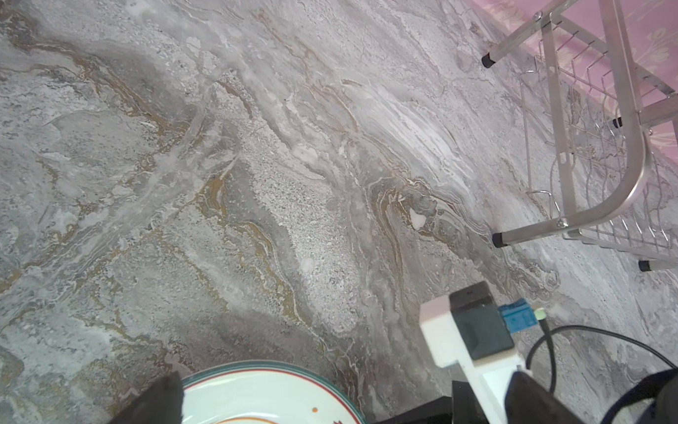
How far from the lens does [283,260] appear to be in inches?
10.71

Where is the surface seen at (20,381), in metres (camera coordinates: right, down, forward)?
(-0.180, 0.090, 0.195)

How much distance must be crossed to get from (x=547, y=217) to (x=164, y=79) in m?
0.457

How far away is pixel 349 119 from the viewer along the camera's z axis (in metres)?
0.327

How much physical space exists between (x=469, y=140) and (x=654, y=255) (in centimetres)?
34.2

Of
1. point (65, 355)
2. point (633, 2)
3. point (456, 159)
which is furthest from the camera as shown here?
point (633, 2)

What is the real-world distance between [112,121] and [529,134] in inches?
18.74

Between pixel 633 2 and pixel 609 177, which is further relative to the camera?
pixel 609 177

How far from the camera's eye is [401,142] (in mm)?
351

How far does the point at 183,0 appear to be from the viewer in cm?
28.0

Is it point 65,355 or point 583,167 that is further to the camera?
point 583,167

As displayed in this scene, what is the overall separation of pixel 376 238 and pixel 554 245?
0.267 m

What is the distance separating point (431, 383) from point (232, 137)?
269 mm

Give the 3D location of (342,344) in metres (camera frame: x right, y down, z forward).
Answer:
(0.003, 0.102, 0.280)

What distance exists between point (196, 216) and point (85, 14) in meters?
0.162

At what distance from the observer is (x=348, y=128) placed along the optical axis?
325 mm

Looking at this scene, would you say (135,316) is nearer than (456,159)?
Yes

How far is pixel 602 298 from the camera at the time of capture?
44.8 centimetres

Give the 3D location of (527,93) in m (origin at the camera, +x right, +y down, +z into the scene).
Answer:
(0.271, -0.160, 0.471)

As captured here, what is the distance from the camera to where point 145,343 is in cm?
22.4

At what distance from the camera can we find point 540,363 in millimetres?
375

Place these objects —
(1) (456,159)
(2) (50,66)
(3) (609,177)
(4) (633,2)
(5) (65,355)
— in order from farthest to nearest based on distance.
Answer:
(3) (609,177)
(4) (633,2)
(1) (456,159)
(2) (50,66)
(5) (65,355)

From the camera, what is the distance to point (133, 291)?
22.6cm
